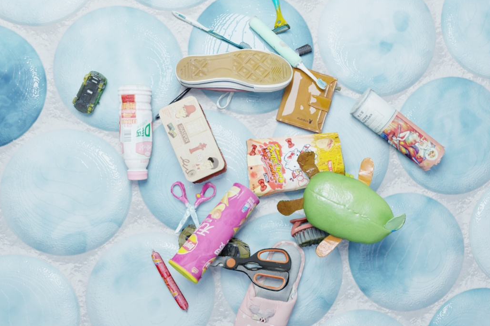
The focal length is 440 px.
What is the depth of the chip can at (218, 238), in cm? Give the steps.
Edges: (251, 190), (181, 274)
Actual span across the line of sight ~ 22.3 cm
Span in the image = sqrt((251 - 181)**2 + (274 - 190)**2) = 109 px
Distance from the camera = focal length * actual span / span in the image = 440 * 22.3 / 109 = 90.0 cm
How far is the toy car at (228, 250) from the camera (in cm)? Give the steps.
Edges: (179, 234), (249, 250)
Actual span across the line of sight ~ 15.5 cm
Span in the image = sqrt((249 - 179)**2 + (250 - 234)**2) = 72 px
Distance from the camera = focal length * actual span / span in the image = 440 * 15.5 / 72 = 94.7 cm
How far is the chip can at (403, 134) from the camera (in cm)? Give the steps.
Edges: (358, 100), (438, 163)
Actual span across the line of sight ~ 22.4 cm
Span in the image = sqrt((438 - 358)**2 + (163 - 100)**2) = 102 px
Distance from the camera = focal length * actual span / span in the image = 440 * 22.4 / 102 = 96.6 cm
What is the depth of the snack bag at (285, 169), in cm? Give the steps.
Edges: (247, 169), (343, 161)
Actual span across the line of sight ~ 20.9 cm
Span in the image = sqrt((343 - 247)**2 + (169 - 161)**2) = 96 px
Distance from the camera = focal length * actual span / span in the image = 440 * 20.9 / 96 = 95.8 cm
